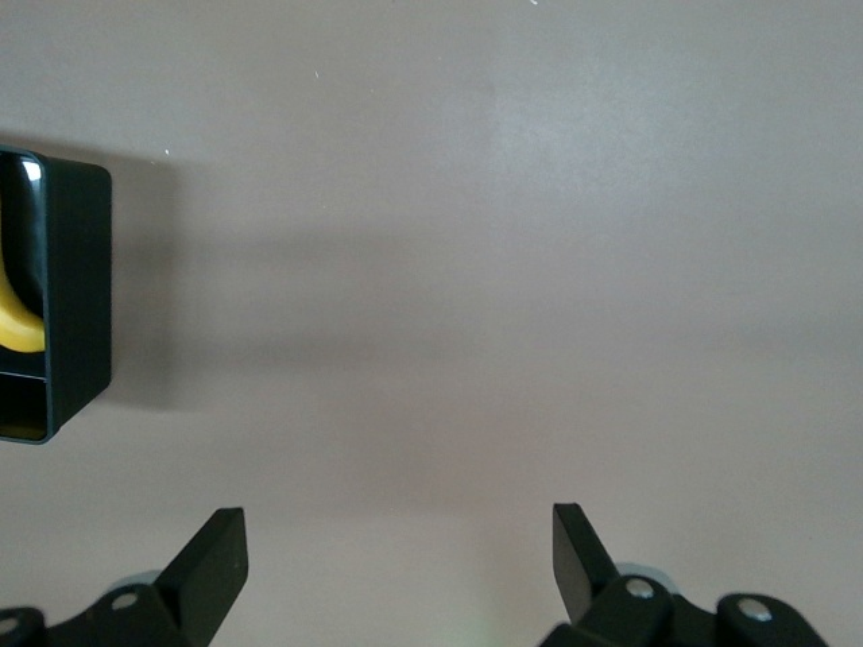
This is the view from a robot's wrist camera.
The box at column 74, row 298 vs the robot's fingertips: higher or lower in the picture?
higher
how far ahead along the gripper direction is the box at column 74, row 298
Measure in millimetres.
about 287 millimetres
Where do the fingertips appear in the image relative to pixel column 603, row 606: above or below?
above
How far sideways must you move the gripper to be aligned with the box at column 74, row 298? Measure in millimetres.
left by 293 millimetres
